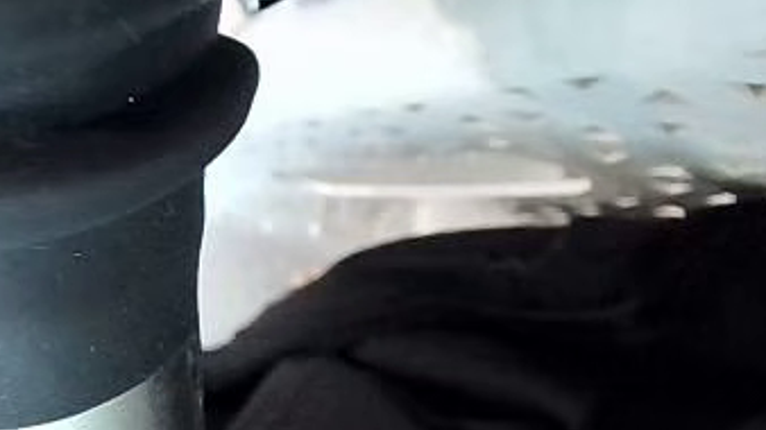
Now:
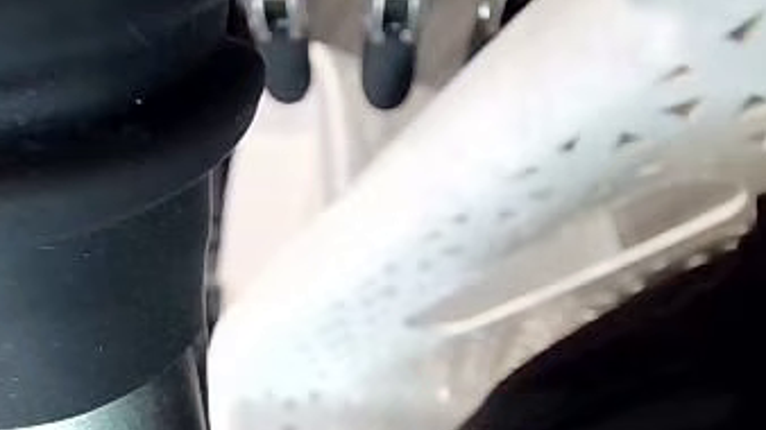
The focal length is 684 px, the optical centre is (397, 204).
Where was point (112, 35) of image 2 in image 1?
on the gripper
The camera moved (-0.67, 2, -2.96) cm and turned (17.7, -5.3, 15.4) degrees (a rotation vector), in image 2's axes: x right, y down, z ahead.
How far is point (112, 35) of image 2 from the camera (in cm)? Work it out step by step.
Same point in image 1: it moves with the camera, so can't triangulate
Depth ≈ 4.7 cm
